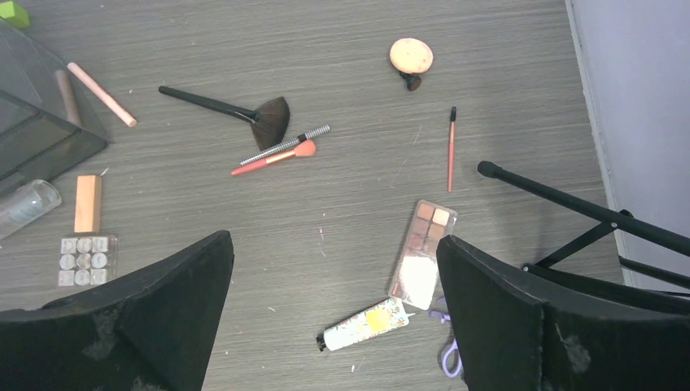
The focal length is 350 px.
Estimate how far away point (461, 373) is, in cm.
42.9
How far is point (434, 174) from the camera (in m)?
0.470
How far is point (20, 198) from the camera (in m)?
0.438
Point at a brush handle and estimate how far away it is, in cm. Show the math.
Location: (214, 105)
Endpoints: (160, 86), (256, 118)
Span in pixels = sqrt((256 - 160)^2 + (118 - 86)^2) = 101 px
Physical span ≈ 14.6 cm
Distance = focal length * physical span / span in pixels = 350 * 14.6 / 101 = 50.6 cm
